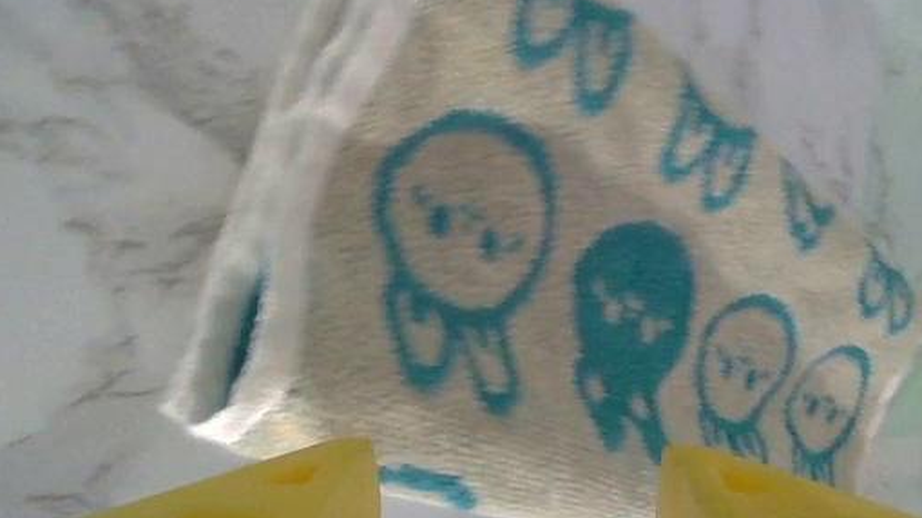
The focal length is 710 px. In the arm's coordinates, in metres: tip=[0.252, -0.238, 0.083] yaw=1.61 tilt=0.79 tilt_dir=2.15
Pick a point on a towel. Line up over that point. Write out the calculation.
Towel: at (553, 243)
Where the gripper would land: (384, 406)
Gap right in the picture: about 0.058 m
Gap up in the picture: about 0.022 m
Picture right, in the arm's axes = (cos(yaw), sin(yaw)) = (cos(1.61), sin(1.61)) = (-0.039, 0.999)
Picture up, in the arm's axes = (-sin(yaw), cos(yaw)) = (-0.999, -0.039)
Move = gap right * picture right + gap up * picture up = 0.058 * (-0.039, 0.999) + 0.022 * (-0.999, -0.039) = (-0.024, 0.057) m
Goal = tip + move = (0.252, -0.238) + (-0.024, 0.057) = (0.228, -0.181) m
Length of the move = sqrt((-0.024)^2 + 0.057^2) = 0.062 m
Lined up before the move (within 0.02 m)? 0.062 >= 0.02, so no
